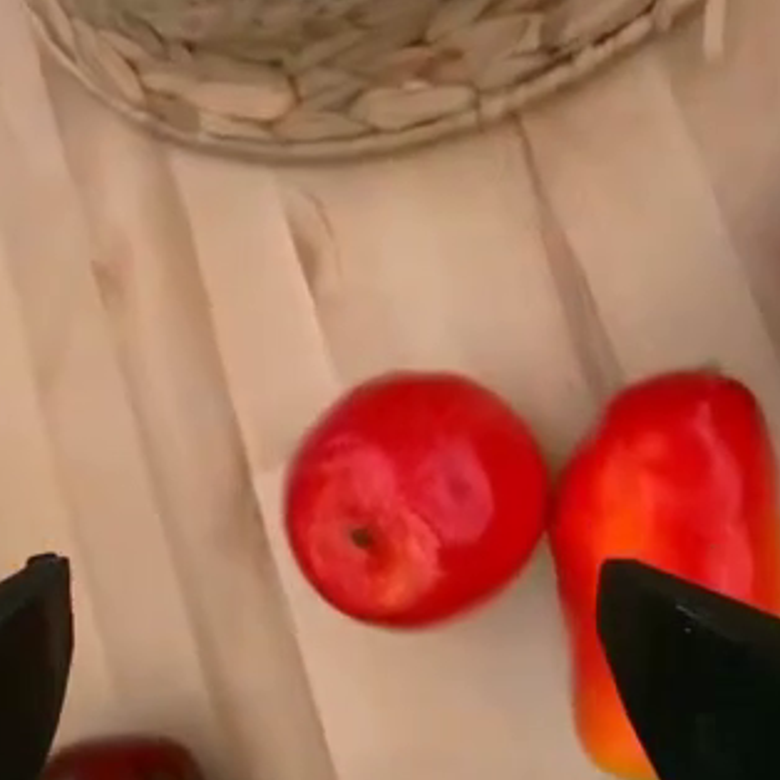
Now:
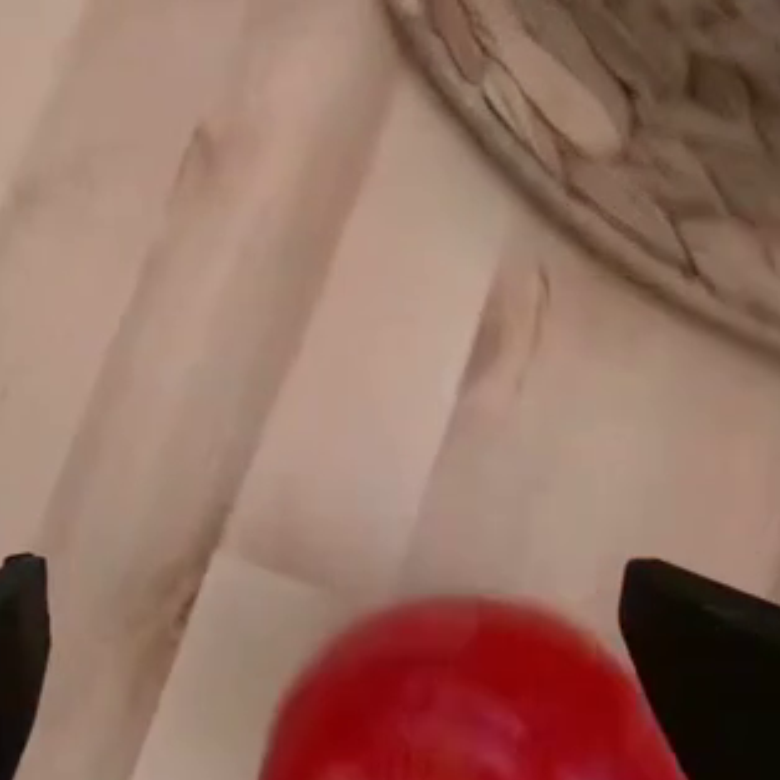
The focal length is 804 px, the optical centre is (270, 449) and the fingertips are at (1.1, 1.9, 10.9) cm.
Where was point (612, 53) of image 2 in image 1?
[253, 51]
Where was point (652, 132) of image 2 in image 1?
[302, 76]
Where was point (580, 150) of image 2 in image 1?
[271, 119]
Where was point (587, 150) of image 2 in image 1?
[275, 116]
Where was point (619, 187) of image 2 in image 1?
[306, 120]
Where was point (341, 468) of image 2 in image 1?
[281, 383]
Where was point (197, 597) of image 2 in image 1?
[259, 504]
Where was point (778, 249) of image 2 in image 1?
[405, 81]
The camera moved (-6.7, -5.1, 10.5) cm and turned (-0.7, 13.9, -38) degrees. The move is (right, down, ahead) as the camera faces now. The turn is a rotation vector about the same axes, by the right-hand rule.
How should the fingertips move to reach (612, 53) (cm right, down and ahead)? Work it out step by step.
In image 1: (253, 51)
Lens distortion: small
Without the rotation = (253, 51) rotated by (0.7, -13.9, 38) degrees = (324, 53)
Parallax in x = 324 − 612 = -288 px
Pixels from centre = 324 − 270 = 54 px
Depth = (focal length × move right − pixels from centre × move ahead) ÷ parallax = (804 × (-6.7) − 54 × 10.5) ÷ (-288) = (-5386.8 − 567) ÷ (-288) = -5953.8 ÷ (-288) = 20.7 cm
Right of the camera = (x − centre x) × depth ÷ focal length = (612 − 270) × 20.7 ÷ 804 = 8.8 cm
Down from the camera = (y − centre y) × depth ÷ focal length = (53 − 449) × 20.7 ÷ 804 = -10.2 cm
Offset = (right, down, depth) − fingertips = (8.8, -10.2, 20.7) − (1.1, 1.9, 10.9) = (7.7, -12.1, 9.8) cm
Between the fingers? no
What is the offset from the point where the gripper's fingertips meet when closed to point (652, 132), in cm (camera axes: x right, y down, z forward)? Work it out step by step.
In image 1: (302, 76)
Lens distortion: small
Without the rotation = (302, 76) rotated by (0.7, -13.9, 38) degrees = (345, 107)
Parallax in x = 345 − 652 = -307 px
Pixels from centre = 345 − 270 = 75 px
Depth = (focal length × move right − pixels from centre × move ahead) ÷ parallax = (804 × (-6.7) − 75 × 10.5) ÷ (-307) = (-5386.8 − 787.5) ÷ (-307) = -6174.3 ÷ (-307) = 20.1 cm
Right of the camera = (x − centre x) × depth ÷ focal length = (652 − 270) × 20.1 ÷ 804 = 9.6 cm
Down from the camera = (y − centre y) × depth ÷ focal length = (132 − 449) × 20.1 ÷ 804 = -7.9 cm
Offset = (right, down, depth) − fingertips = (9.6, -7.9, 20.1) − (1.1, 1.9, 10.9) = (8.5, -9.8, 9.2) cm
Between the fingers? no
